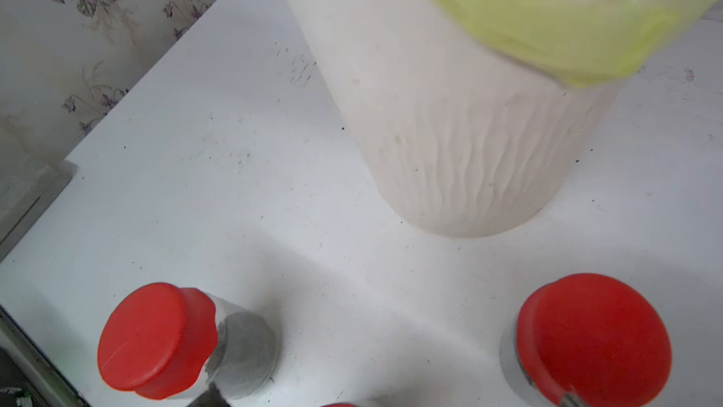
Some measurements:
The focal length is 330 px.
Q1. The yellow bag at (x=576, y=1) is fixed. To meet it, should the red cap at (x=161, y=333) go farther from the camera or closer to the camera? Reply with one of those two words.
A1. closer

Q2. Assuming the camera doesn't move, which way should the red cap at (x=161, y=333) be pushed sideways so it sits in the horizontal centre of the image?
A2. right

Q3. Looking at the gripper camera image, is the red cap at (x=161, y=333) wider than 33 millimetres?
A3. yes

